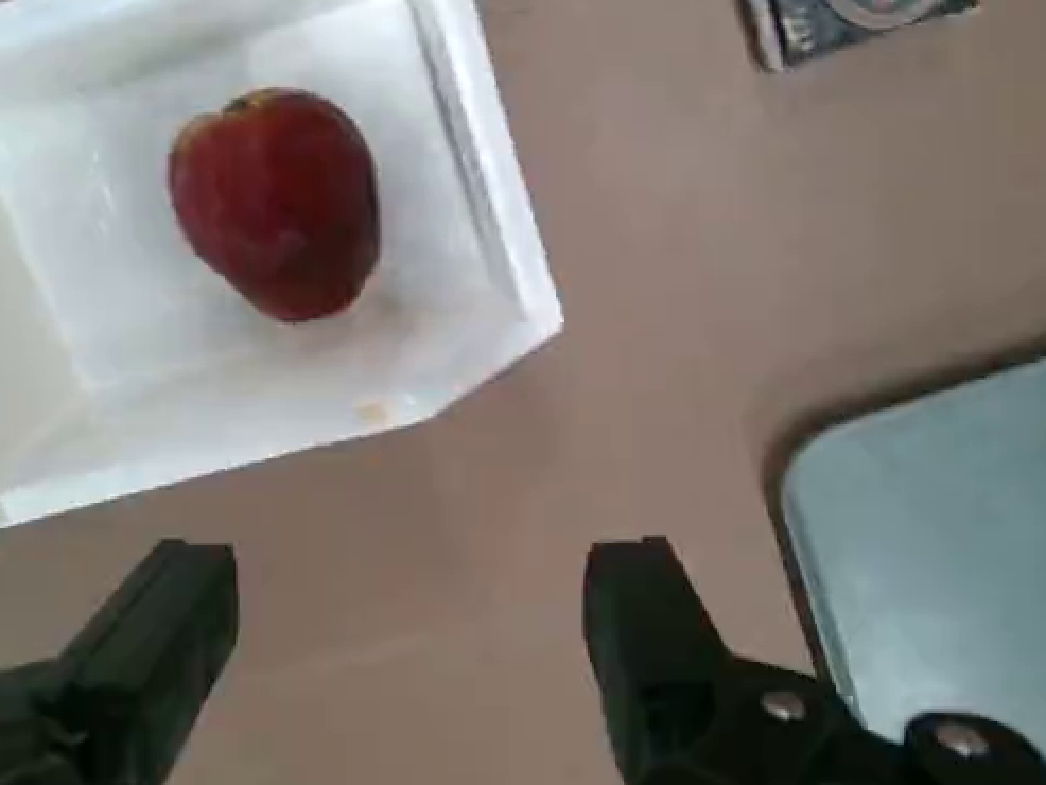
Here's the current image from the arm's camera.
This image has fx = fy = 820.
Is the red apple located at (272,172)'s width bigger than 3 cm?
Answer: yes
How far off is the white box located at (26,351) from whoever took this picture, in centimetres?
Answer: 34.8 cm
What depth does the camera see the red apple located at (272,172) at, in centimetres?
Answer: 27.7 cm
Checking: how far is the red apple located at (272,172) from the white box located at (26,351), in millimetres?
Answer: 156 mm
